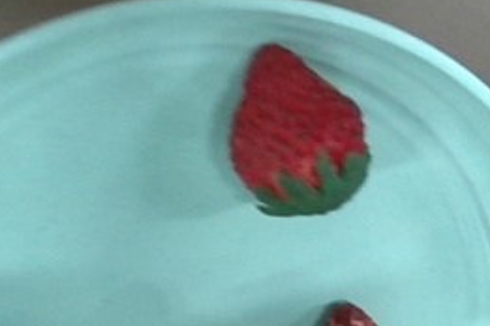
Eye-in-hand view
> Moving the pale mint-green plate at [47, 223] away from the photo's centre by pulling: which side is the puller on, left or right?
left
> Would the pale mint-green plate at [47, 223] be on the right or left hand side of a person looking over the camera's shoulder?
left
